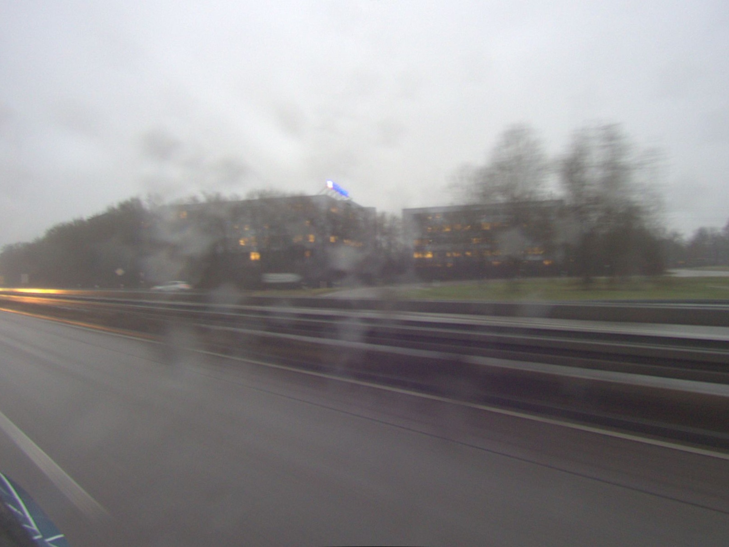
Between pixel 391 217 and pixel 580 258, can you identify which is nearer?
pixel 580 258

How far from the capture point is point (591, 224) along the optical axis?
32.9 m

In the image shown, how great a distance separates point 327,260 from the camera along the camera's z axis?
220 ft

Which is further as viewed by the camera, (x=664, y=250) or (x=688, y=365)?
(x=664, y=250)

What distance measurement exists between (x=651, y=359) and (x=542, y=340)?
1224mm

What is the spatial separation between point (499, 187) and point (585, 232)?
23.8 feet

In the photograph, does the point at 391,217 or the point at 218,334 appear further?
the point at 391,217

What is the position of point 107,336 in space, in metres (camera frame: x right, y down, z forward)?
(-7.44, 1.76, 13.39)

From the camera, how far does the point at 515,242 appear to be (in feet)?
110

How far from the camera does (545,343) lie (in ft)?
18.6

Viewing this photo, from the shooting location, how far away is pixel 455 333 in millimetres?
6509

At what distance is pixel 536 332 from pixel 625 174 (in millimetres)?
31058

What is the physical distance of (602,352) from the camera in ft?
16.8

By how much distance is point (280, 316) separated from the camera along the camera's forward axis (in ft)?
34.6

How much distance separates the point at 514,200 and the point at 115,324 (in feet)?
92.4

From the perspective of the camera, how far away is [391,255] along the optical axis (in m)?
75.2

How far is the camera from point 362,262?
70691 mm

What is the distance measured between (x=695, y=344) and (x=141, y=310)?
13949mm

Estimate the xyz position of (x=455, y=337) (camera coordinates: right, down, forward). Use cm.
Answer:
(129, 88, 641)

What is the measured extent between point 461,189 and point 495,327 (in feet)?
134

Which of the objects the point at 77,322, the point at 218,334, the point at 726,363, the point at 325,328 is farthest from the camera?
the point at 77,322

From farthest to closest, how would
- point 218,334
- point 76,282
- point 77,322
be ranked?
point 76,282 → point 77,322 → point 218,334

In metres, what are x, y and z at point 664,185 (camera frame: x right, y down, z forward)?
(22.45, -6.40, 33.35)
